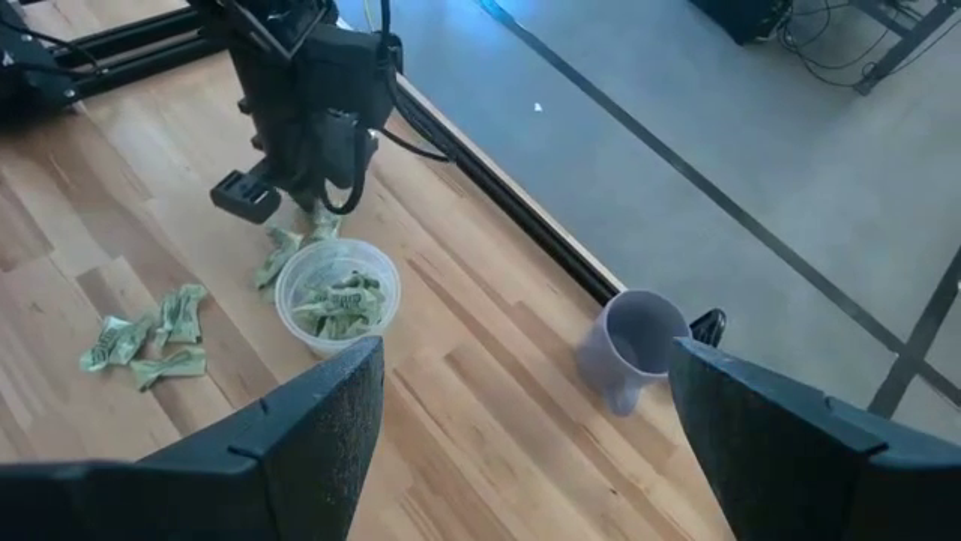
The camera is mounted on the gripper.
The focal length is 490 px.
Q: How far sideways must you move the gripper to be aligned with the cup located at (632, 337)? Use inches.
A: 5.4 inches right.
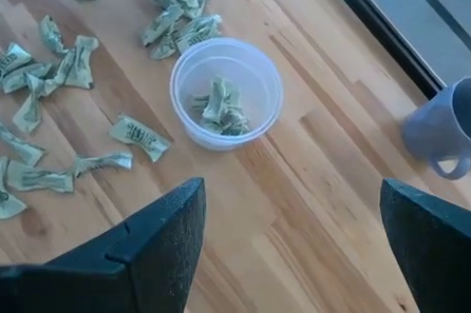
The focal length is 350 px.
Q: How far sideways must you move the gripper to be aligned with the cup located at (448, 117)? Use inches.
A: 7.3 inches right.
